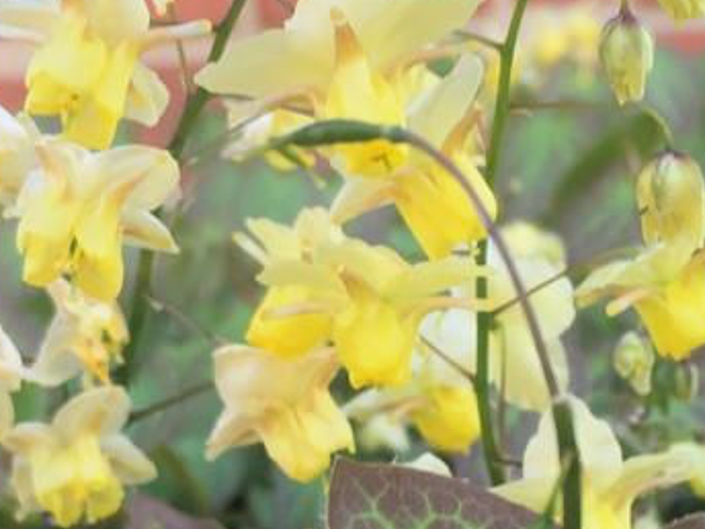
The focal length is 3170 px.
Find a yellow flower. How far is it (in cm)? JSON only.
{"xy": [597, 482], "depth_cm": 49.6}
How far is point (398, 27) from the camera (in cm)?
46.2
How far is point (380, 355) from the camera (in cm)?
46.2
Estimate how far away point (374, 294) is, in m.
0.46
